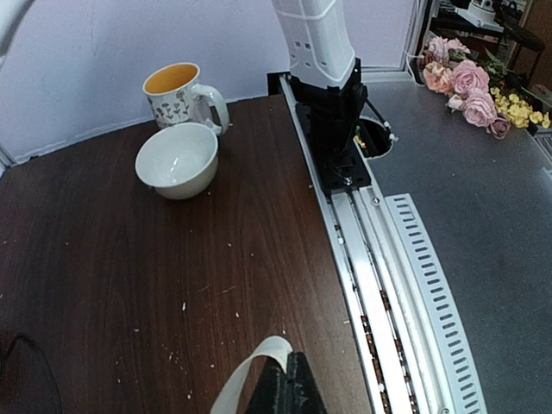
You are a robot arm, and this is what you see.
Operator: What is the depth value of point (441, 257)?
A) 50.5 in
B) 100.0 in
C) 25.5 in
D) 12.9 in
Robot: D
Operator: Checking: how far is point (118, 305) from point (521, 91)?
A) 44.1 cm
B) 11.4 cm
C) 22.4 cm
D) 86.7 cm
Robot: D
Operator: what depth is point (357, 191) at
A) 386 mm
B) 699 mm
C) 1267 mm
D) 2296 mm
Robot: A
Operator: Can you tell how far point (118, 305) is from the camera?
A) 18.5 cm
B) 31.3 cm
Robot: B
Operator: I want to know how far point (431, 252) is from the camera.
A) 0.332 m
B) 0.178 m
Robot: A
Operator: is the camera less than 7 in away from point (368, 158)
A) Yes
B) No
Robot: B
